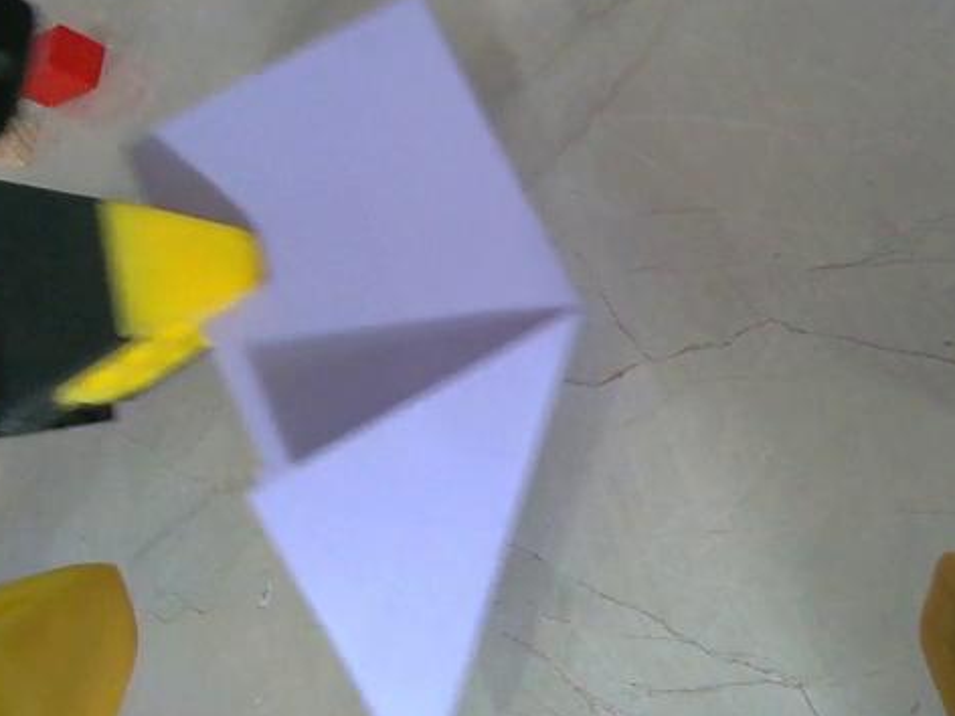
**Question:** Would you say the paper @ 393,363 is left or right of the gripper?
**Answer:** left

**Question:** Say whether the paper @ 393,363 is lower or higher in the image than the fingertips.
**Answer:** higher

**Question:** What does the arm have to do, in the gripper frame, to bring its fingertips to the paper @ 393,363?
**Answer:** left 33 mm, down 32 mm and forward 109 mm

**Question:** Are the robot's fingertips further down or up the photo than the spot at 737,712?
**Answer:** up

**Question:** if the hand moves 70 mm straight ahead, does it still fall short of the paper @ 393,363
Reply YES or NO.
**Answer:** YES

